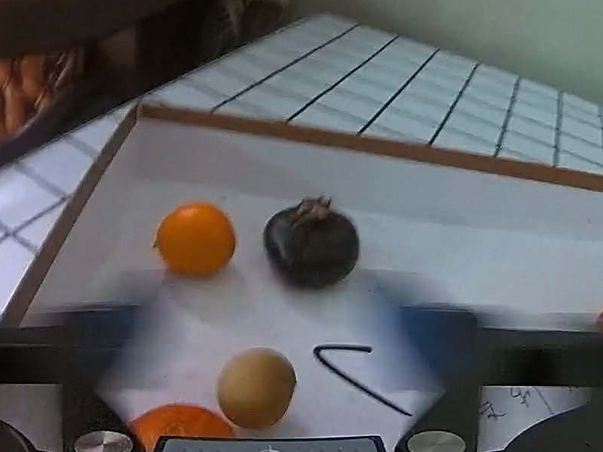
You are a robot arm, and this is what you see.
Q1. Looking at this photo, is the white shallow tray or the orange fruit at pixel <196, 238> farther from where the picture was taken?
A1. the white shallow tray

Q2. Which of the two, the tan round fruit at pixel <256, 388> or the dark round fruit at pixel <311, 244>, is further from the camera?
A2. the dark round fruit

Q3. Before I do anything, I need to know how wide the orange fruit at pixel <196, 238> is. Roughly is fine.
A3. around 35 millimeters

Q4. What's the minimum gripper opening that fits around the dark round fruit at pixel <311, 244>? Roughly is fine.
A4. around 40 millimeters

